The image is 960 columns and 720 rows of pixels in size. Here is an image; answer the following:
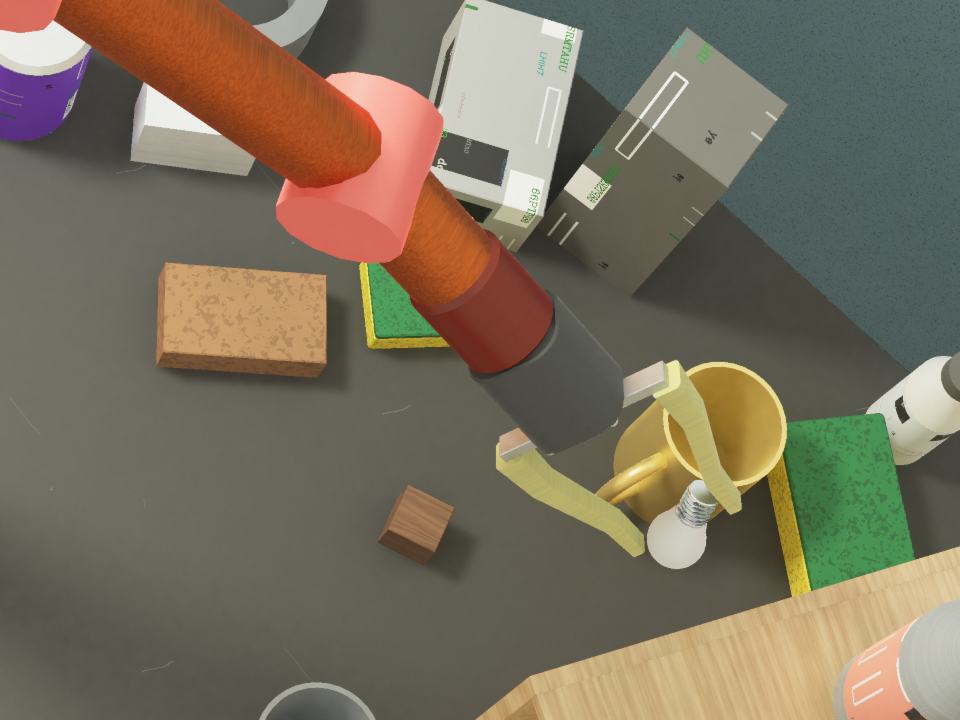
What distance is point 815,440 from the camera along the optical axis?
1.892 metres

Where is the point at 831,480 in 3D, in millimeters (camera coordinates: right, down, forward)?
(217, 74, 1886)

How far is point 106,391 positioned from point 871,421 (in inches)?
18.65

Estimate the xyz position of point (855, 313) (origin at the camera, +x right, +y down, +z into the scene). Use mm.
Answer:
(312, -39, 2542)

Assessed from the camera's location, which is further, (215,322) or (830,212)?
(830,212)

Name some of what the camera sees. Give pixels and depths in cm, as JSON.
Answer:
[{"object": "box", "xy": [502, 113], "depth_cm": 187.6}]

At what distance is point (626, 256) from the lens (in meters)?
1.891

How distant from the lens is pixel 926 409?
186.2cm

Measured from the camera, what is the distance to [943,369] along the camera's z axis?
1846 millimetres

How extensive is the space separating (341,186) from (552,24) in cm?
63.9

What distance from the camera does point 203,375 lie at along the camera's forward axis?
1.845 metres

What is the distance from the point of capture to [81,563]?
179.1 centimetres

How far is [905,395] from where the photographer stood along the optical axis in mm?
1879

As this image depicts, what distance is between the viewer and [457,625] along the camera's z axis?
1.837m

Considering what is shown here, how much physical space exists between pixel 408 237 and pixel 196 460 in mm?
535

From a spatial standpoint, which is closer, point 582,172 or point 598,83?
point 582,172

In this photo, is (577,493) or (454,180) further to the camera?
(454,180)

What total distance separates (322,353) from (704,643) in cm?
41.5
